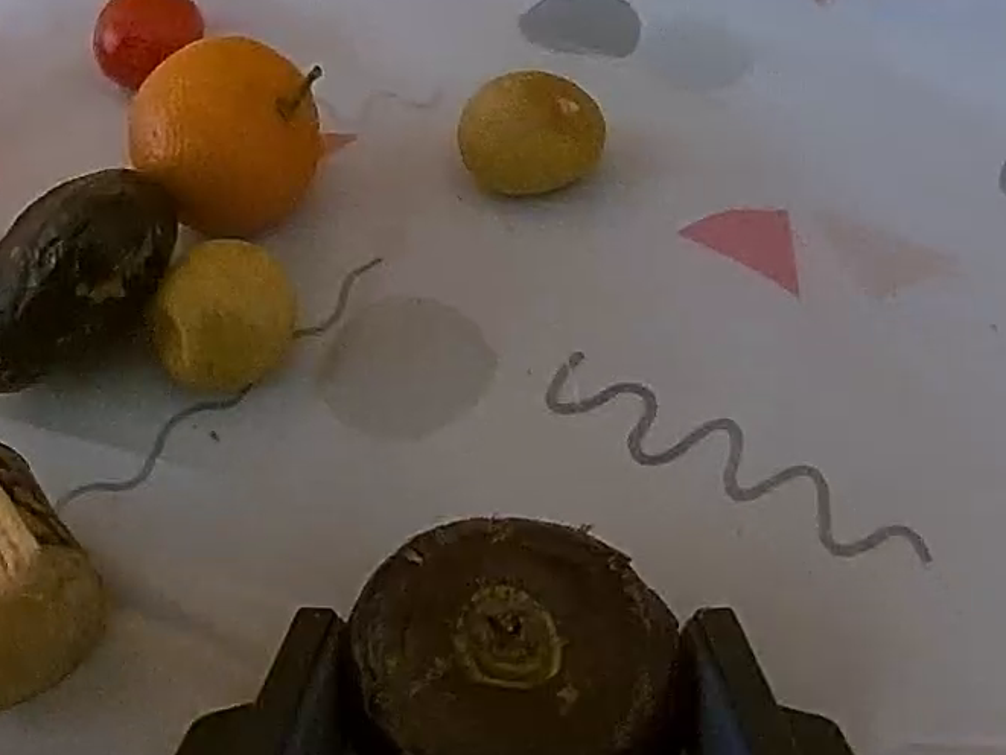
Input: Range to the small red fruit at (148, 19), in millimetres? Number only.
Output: 205
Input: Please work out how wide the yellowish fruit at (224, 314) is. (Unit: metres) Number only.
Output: 0.025
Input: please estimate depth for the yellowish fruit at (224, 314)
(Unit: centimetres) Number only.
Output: 14.2
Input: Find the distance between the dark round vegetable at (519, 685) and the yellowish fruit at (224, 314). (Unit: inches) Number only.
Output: 3.0
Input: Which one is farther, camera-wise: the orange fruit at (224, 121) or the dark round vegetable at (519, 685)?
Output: orange fruit
